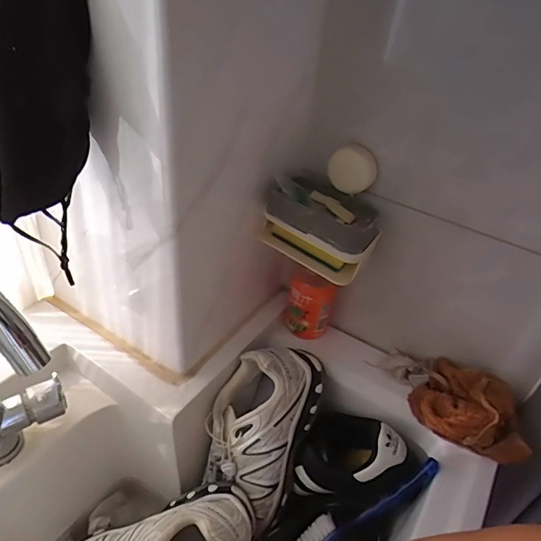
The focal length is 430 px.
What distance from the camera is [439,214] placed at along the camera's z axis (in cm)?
50.0

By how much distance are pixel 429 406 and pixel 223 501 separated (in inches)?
10.42

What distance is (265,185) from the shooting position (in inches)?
20.39

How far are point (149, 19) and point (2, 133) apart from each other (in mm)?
151

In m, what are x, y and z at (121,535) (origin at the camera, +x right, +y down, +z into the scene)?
(-0.173, 0.308, 0.504)

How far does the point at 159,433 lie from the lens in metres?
0.526

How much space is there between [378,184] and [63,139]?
1.141 ft

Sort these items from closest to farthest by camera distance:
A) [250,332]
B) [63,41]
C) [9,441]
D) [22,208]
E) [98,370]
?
[63,41] < [22,208] < [9,441] < [98,370] < [250,332]

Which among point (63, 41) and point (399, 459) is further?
point (399, 459)

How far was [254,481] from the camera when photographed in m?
0.544

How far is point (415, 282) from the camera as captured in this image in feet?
1.935

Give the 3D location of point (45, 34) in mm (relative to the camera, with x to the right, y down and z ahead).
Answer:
(-175, -184, 337)

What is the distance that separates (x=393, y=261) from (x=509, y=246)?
0.487 feet

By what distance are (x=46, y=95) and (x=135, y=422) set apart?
38.7 cm

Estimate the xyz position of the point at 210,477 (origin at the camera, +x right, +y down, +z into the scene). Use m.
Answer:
(-0.077, 0.266, 0.558)

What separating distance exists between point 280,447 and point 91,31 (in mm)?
485

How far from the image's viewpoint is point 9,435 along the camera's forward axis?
0.472m

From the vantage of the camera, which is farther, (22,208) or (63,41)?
(22,208)

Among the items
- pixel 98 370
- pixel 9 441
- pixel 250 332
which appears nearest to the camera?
pixel 9 441

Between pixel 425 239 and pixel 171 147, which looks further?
pixel 425 239

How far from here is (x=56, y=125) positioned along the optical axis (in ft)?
1.186

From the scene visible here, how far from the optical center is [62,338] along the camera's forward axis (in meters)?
0.579

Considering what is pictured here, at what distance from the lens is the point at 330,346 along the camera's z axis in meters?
0.641
